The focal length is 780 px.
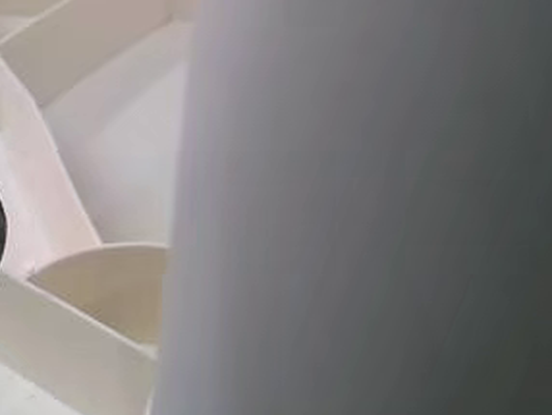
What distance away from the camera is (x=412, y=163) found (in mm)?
59

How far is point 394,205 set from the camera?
61 mm

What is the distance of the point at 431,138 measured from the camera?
0.058 meters

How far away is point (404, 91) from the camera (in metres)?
0.057

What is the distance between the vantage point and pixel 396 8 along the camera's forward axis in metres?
0.056

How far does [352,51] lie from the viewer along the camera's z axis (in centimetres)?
6.0

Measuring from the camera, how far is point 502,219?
58 millimetres

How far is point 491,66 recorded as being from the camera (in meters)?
0.054

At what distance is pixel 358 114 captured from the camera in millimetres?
60
